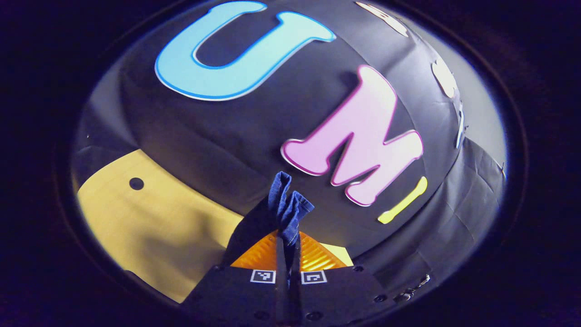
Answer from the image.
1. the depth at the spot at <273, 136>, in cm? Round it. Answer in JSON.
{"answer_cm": 27}
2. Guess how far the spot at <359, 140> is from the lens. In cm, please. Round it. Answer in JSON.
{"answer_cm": 28}
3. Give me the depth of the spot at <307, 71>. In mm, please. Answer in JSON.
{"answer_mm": 205}
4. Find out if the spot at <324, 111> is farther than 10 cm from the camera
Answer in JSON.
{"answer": true}
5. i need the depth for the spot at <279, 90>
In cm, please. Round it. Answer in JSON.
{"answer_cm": 22}
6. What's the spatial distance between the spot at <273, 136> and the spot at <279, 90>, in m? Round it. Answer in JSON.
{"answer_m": 0.10}
